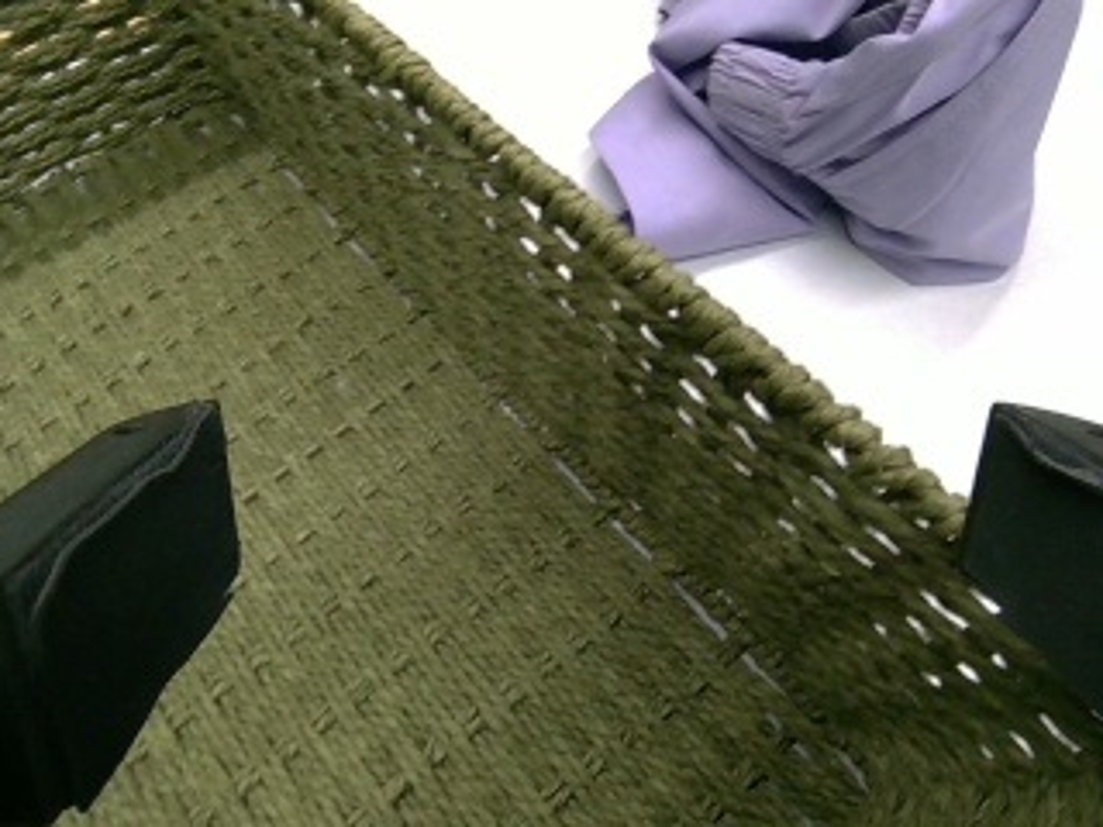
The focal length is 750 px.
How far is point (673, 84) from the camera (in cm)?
27.8
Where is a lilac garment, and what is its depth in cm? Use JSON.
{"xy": [859, 105], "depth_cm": 21.1}
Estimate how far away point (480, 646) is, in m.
0.214
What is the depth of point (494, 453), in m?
0.245
